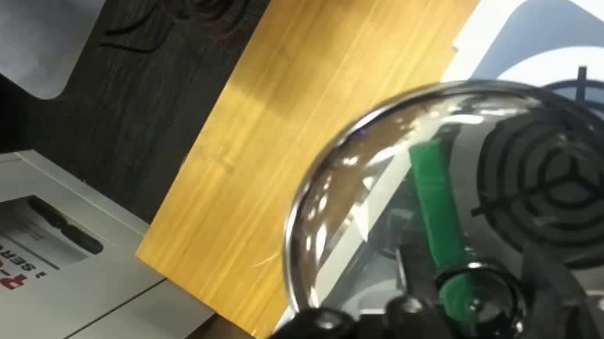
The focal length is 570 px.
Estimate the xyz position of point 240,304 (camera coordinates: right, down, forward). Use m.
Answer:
(-0.093, 0.211, 0.897)

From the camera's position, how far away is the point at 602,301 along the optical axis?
12.0 centimetres

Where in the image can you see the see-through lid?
(364, 186)

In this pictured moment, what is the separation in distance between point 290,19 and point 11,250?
0.759m

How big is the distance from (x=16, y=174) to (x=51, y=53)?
2.967 feet

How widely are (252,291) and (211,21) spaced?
474mm

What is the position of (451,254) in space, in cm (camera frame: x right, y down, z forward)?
(4.1, 2.3, 15.1)

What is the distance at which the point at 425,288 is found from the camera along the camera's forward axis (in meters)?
0.134

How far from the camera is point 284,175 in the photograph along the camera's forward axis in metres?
0.842

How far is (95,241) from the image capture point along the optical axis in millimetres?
1235

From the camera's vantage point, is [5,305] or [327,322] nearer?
[327,322]

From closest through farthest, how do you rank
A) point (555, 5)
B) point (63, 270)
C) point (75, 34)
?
point (555, 5) < point (75, 34) < point (63, 270)

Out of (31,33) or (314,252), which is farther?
(31,33)

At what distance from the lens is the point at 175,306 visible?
3.495 feet

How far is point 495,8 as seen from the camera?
26.0cm

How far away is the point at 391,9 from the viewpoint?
2.534 feet

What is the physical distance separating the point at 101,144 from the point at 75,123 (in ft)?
0.228

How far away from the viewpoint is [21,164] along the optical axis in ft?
4.243
